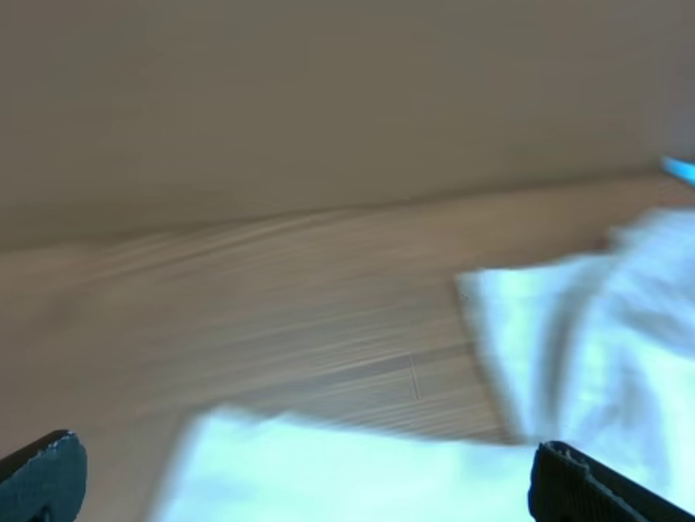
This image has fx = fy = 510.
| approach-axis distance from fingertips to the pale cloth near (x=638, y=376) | 0.272 m |
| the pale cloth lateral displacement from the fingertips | 0.272 m to the right |
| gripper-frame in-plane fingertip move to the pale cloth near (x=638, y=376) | 0.272 m to the right, then 0.183 m down |
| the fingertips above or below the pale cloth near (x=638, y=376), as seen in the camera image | below |
